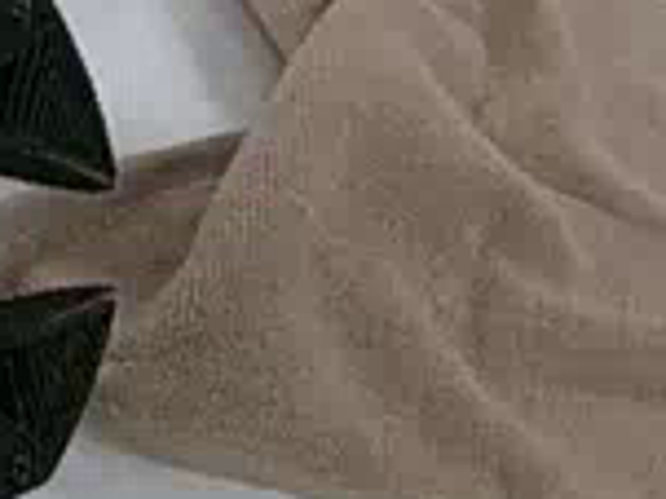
Using depth, how far is the point at (482, 355) from the point at (333, 298) in mm? No need to be exact. Digits only.

61

How far is the point at (482, 355) from where the picture was taken in mm? No need to be exact. Digits only.

328

Estimate the true distance between the point at (125, 461) and the point at (412, 72). In mm, please. No need to be exact. Digits only.

190

